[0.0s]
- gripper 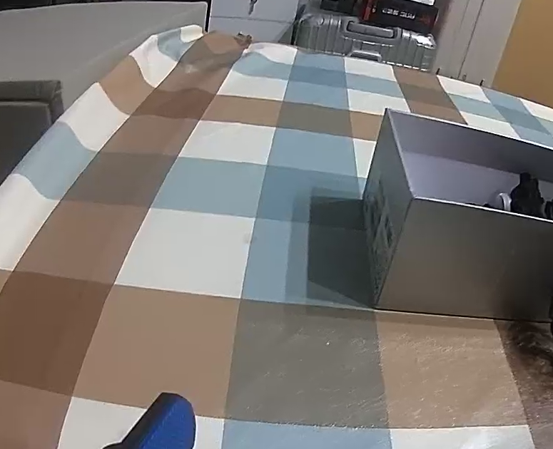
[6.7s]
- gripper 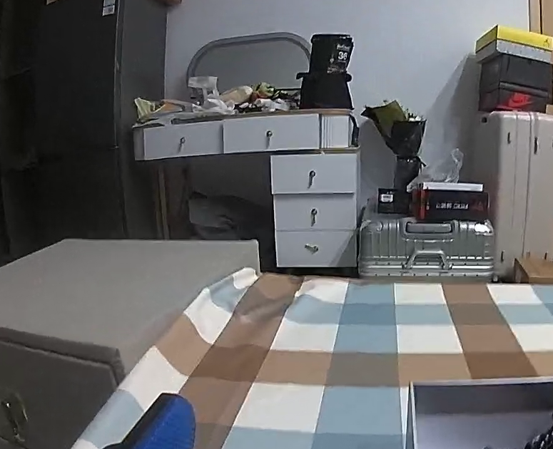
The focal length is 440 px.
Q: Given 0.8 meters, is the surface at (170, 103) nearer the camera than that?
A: No
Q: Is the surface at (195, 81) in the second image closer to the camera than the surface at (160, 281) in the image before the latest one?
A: No
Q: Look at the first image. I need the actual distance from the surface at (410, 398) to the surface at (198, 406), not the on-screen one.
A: 0.085 meters
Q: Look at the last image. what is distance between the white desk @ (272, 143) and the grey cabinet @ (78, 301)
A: 1.318 meters
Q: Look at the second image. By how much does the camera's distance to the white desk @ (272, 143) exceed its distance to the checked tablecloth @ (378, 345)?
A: 1.291 meters
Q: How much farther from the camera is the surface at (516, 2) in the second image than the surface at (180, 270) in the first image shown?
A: 1.545 meters
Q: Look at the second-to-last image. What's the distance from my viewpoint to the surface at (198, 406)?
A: 0.155 meters
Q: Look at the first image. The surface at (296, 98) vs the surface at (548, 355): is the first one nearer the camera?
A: No
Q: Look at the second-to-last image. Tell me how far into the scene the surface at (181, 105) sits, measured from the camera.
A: 0.376 meters
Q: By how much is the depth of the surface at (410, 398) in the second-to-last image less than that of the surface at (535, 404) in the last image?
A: 0.057 meters
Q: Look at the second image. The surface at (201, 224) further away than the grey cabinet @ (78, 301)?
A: Yes
